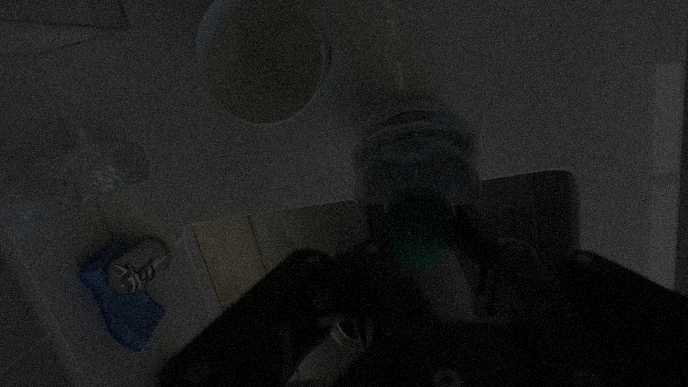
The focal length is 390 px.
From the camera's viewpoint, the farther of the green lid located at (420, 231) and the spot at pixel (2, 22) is the spot at pixel (2, 22).
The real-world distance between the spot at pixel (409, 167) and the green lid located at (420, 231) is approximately 4.8cm.
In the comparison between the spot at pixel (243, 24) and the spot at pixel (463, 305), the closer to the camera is the spot at pixel (243, 24).
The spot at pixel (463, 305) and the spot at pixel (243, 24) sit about 51.8cm from each other.
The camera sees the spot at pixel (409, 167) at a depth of 20.7cm.
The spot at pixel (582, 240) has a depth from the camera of 38.5cm.
